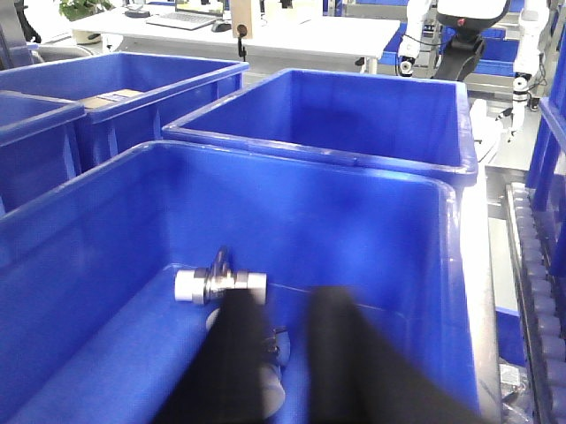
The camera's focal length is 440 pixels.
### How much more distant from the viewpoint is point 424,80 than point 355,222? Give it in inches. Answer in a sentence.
The depth of point 424,80 minus the depth of point 355,222 comes out to 13.6 inches.

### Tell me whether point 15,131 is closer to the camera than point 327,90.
yes

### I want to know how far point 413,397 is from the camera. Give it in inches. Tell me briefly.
In camera coordinates, point 413,397 has a depth of 2.8 inches.

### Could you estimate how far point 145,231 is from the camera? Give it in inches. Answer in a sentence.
In this image, the depth of point 145,231 is roughly 18.2 inches.

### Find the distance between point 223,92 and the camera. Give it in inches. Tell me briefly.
Looking through the camera, point 223,92 is about 32.2 inches away.

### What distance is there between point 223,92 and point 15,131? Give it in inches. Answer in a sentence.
A string stretched from point 223,92 to point 15,131 would measure 17.0 inches.

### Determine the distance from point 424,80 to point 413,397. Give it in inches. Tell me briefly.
As the crow flies, point 424,80 to point 413,397 is 30.8 inches.

